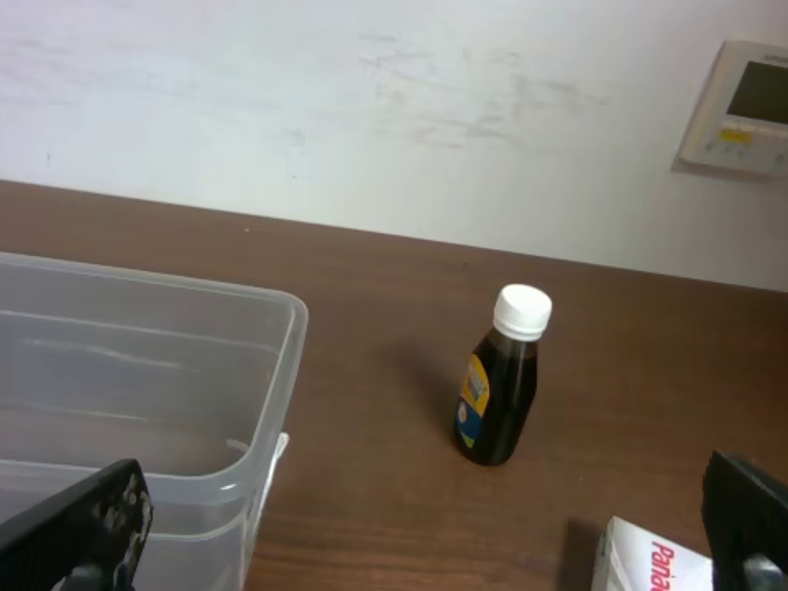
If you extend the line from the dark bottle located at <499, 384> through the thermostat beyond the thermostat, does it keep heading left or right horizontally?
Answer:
Right
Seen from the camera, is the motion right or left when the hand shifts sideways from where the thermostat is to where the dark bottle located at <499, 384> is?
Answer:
Left
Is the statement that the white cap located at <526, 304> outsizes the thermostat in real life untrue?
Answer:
Yes
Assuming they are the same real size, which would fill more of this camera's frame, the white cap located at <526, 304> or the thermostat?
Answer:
The white cap
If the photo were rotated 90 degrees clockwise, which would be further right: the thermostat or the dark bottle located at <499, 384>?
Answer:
The thermostat
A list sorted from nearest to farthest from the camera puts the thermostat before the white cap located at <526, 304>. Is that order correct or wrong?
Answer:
Wrong
